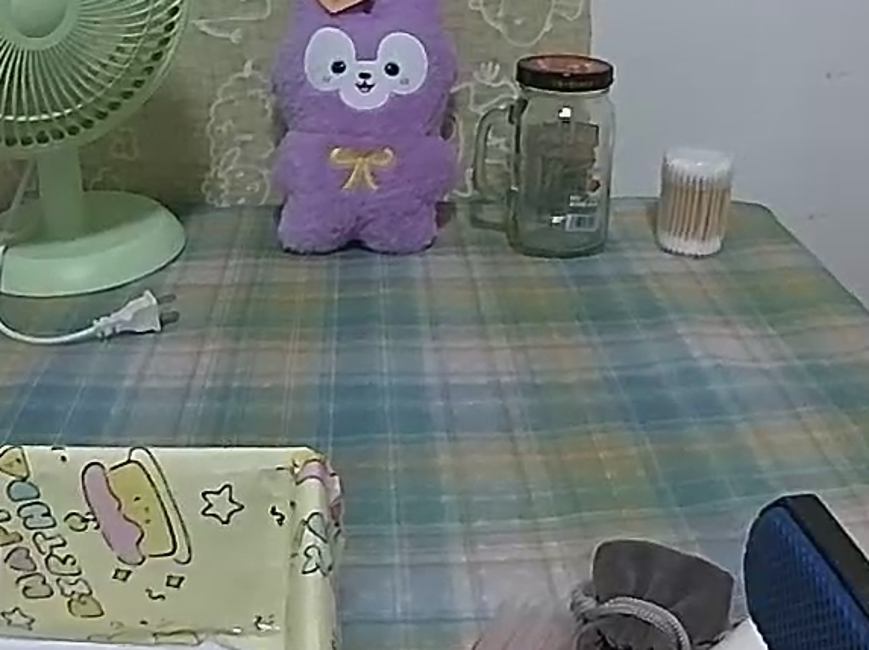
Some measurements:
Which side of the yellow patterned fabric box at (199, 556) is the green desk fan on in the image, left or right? Left
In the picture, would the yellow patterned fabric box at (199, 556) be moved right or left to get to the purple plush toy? Right
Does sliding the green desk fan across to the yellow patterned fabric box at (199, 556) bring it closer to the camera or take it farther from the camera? Closer
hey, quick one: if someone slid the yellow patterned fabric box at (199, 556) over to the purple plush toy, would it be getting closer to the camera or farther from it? Farther
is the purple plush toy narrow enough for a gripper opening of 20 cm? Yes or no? Yes
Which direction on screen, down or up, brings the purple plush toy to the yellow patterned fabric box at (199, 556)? Down
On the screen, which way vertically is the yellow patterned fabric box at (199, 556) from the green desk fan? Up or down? Down
